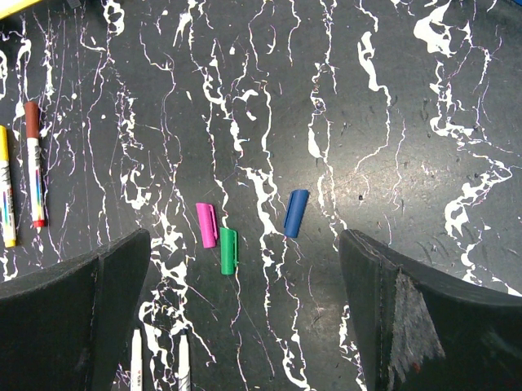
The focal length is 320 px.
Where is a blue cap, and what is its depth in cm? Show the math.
Pixel: (298, 199)
Opposite edges: (287, 236), (301, 189)
Apparent span = sqrt((301 - 287)^2 + (236 - 189)^2) = 49 px
Physical span: about 4.1 cm
Distance from the camera = focal length * physical span / apparent span = 320 * 4.1 / 49 = 26.8 cm
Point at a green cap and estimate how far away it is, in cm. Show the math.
Pixel: (227, 235)
Opposite edges: (228, 229), (228, 274)
Apparent span = 274 - 229 = 45 px
Physical span: about 4.0 cm
Distance from the camera = focal length * physical span / apparent span = 320 * 4.0 / 45 = 28.4 cm
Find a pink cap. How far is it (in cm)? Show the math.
Pixel: (205, 209)
Opposite edges: (204, 203), (211, 246)
Apparent span = sqrt((211 - 204)^2 + (246 - 203)^2) = 44 px
Physical span: about 4.0 cm
Distance from the camera = focal length * physical span / apparent span = 320 * 4.0 / 44 = 29.1 cm
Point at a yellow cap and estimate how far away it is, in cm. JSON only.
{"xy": [4, 156], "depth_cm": 36.7}
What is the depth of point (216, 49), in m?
0.31
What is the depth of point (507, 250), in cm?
23.5
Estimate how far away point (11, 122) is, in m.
0.38
